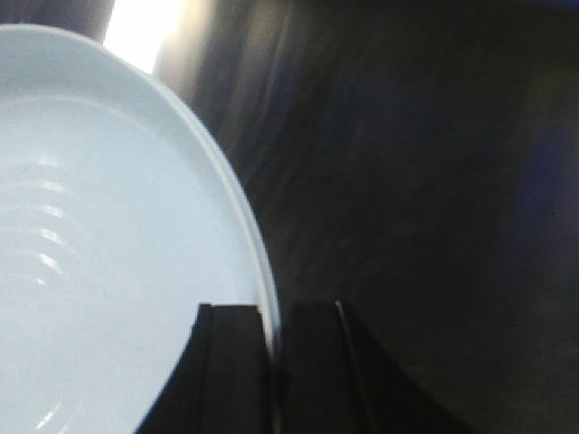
The depth at pixel (119, 107) is 0.151 m.
The depth of pixel (212, 281) is 0.151 m.
Measured in 3D, the distance from pixel (119, 107) to pixel (311, 95) is 0.200 m.
Ranking pixel (311, 95) and pixel (229, 374) by depth, the farther comes out as pixel (311, 95).
Pixel (431, 30) appears at a camera distance of 0.363 m.
Depth comparison of pixel (33, 107) and pixel (494, 226): the farther is pixel (494, 226).
A straight line from pixel (431, 30) to pixel (229, 374) would be 0.323 m long.
The straight-line distance between pixel (33, 107) and pixel (212, 281) is 0.074 m.
